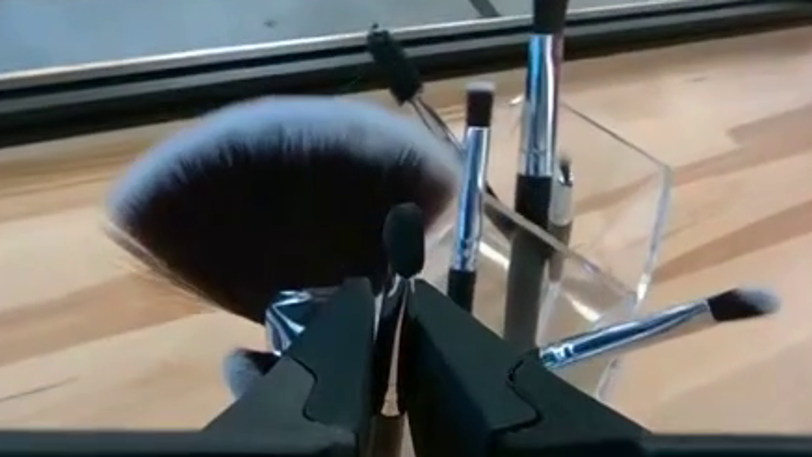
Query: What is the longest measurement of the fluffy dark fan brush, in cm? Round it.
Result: It's 6cm long.
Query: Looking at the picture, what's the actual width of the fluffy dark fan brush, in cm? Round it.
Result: Probably around 4cm.
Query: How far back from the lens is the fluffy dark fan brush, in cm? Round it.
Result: It's 12cm away.
